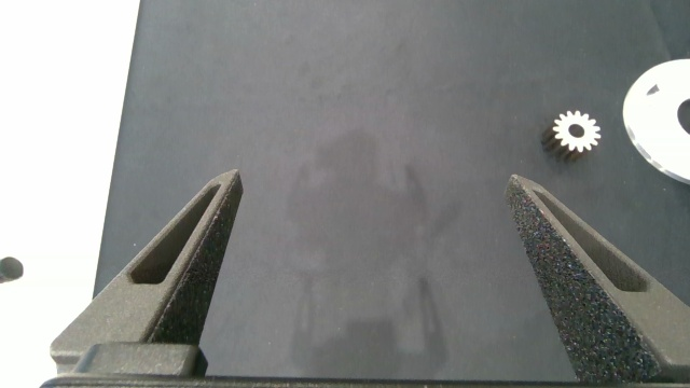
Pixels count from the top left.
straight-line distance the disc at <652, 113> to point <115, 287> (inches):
18.2
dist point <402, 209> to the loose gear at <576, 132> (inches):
7.1
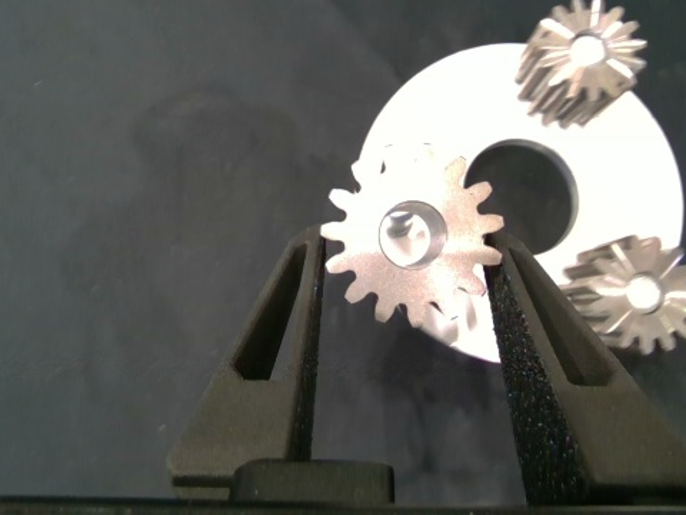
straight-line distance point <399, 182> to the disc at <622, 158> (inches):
5.6
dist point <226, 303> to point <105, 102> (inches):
4.2
